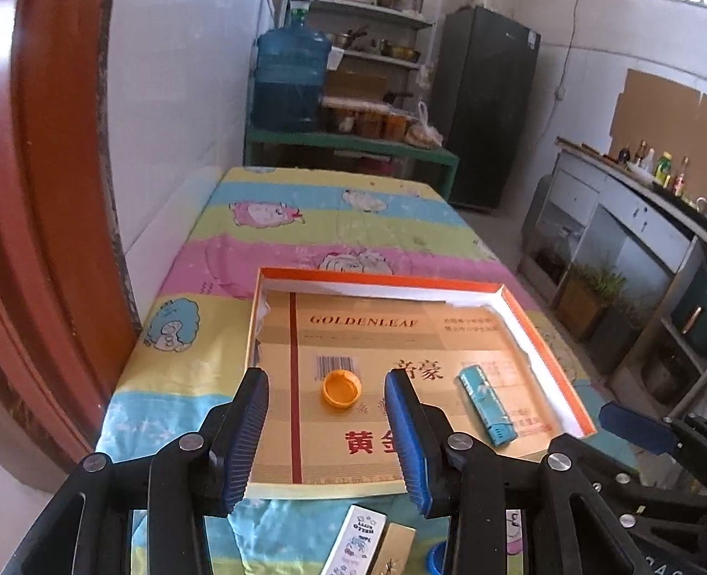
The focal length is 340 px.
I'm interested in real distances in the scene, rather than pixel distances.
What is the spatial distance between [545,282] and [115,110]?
176.0 centimetres

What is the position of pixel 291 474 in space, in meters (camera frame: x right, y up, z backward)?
(-0.041, -0.128, -0.203)

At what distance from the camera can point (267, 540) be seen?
16.2cm

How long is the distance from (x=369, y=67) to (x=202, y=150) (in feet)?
6.818

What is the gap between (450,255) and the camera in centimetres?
52.0

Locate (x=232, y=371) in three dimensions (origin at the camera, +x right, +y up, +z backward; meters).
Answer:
(-0.100, -0.070, -0.263)

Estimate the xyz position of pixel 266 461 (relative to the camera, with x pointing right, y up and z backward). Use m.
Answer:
(-0.058, -0.121, -0.208)

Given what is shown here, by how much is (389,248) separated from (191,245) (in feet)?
0.922

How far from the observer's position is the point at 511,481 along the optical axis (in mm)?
66

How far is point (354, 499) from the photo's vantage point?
19.7 centimetres

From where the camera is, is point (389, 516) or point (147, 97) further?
point (147, 97)

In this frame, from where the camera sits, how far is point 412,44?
201.6 centimetres

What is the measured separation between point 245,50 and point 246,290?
0.810m

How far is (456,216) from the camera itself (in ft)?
2.225

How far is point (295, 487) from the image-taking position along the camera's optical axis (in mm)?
169

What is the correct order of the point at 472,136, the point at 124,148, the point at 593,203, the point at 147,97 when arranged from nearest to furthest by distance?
the point at 124,148 → the point at 147,97 → the point at 593,203 → the point at 472,136

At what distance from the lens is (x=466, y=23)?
1.624 meters

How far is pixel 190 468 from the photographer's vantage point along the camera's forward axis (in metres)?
0.064

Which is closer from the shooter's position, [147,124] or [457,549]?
[457,549]

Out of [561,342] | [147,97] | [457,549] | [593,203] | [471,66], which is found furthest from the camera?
[471,66]

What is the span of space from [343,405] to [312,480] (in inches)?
2.52

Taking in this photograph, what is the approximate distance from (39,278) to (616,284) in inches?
67.80

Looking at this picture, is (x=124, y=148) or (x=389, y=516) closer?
(x=389, y=516)
